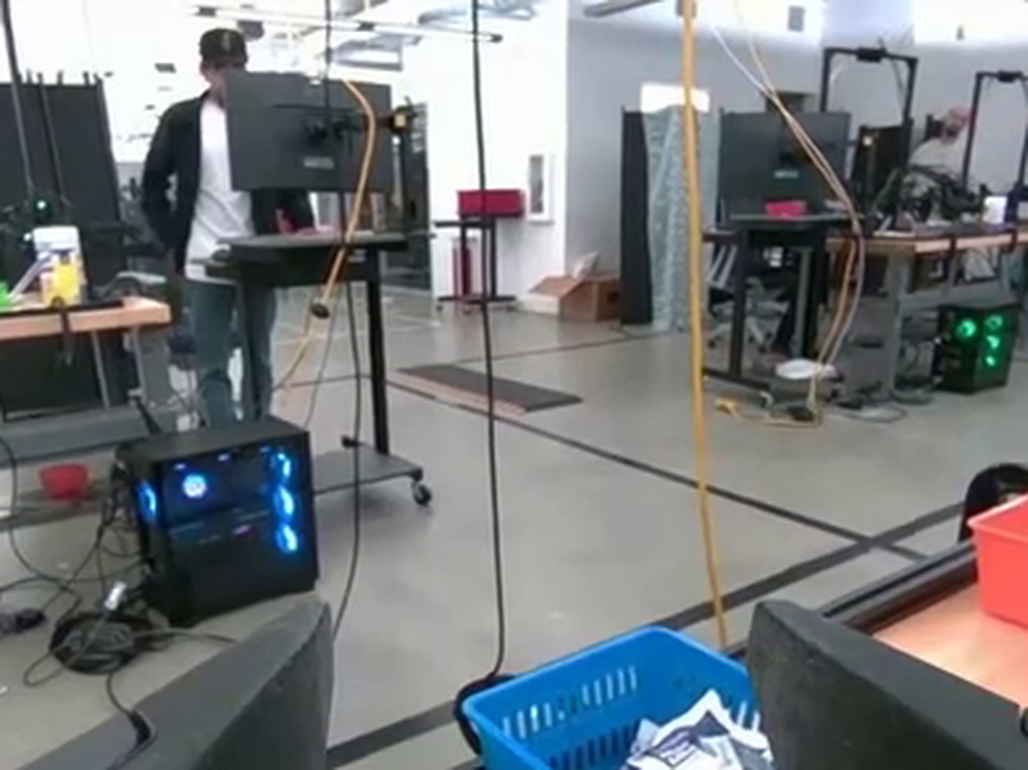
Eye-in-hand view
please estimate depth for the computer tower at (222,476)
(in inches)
Estimated at 85.7 in.

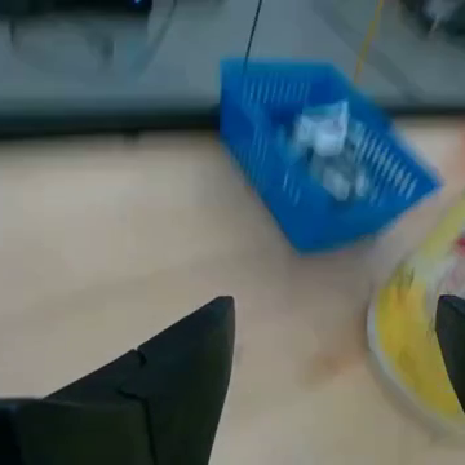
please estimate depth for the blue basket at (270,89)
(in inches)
Estimated at 12.7 in.

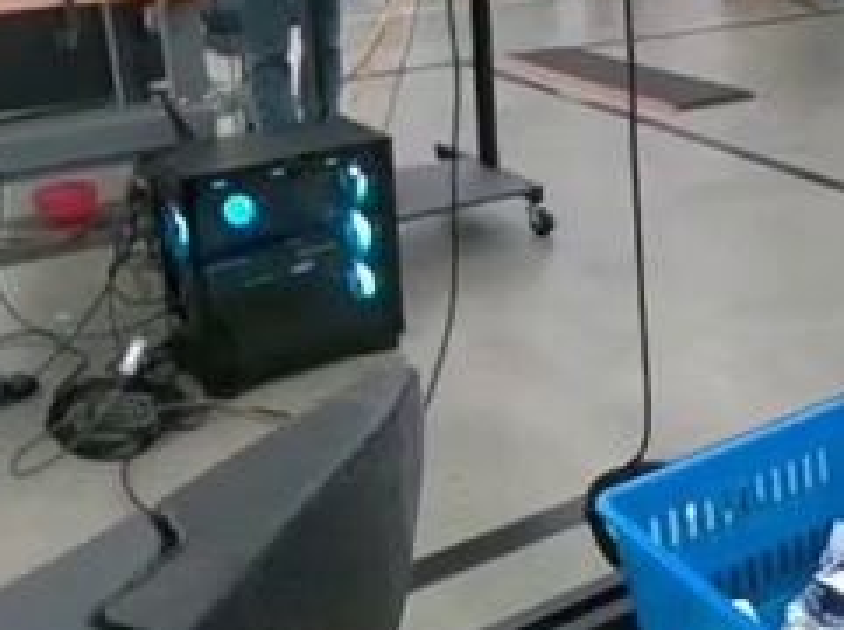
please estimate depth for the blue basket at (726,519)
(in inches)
Estimated at 13.9 in.

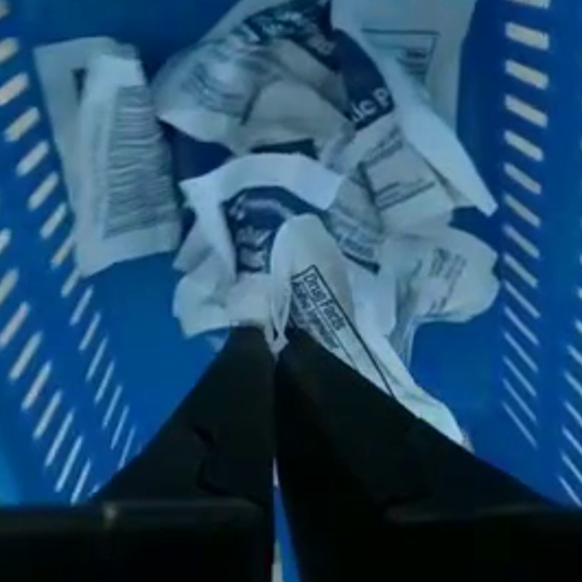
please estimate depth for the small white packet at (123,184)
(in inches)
Estimated at 5.5 in.

